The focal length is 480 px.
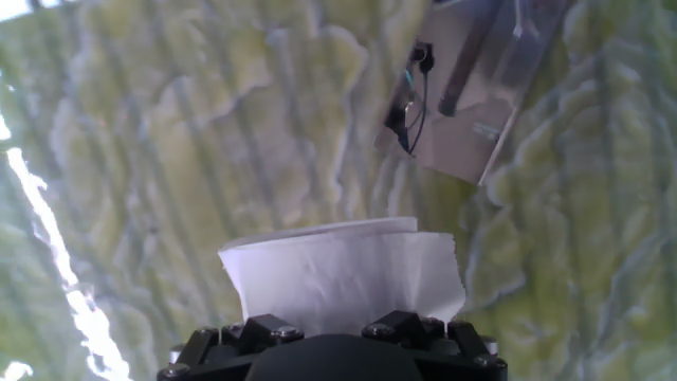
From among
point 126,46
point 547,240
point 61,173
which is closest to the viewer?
point 126,46

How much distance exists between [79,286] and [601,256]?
0.46 meters

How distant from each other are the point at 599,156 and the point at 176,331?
39.5cm

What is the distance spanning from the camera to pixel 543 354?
0.45m

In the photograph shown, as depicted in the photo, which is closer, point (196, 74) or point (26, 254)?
point (196, 74)

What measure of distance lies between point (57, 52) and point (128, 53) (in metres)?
0.05

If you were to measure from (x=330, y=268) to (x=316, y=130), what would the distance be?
0.21 m

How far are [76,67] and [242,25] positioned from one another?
0.430ft

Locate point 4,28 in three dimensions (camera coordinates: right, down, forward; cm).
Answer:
(-25.2, -11.8, 35.7)

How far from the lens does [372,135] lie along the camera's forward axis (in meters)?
0.39

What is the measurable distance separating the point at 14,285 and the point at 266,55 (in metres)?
0.30

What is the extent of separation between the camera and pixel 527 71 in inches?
14.65

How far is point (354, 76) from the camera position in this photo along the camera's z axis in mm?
372

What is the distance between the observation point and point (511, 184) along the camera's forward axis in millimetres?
400

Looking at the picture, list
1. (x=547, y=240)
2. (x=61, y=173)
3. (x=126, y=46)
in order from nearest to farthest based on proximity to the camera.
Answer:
(x=126, y=46)
(x=61, y=173)
(x=547, y=240)

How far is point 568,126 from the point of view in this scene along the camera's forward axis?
38.7cm

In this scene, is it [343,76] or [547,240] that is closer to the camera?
[343,76]

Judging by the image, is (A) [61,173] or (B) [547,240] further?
(B) [547,240]

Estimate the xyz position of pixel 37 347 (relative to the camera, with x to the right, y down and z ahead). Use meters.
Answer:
(-0.276, 0.146, 0.435)

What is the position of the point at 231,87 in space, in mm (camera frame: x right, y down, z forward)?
(-86, -77, 372)

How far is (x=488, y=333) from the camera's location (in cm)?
44.1

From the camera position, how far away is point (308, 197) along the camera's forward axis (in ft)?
1.31

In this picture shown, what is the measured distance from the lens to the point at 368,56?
1.207 ft
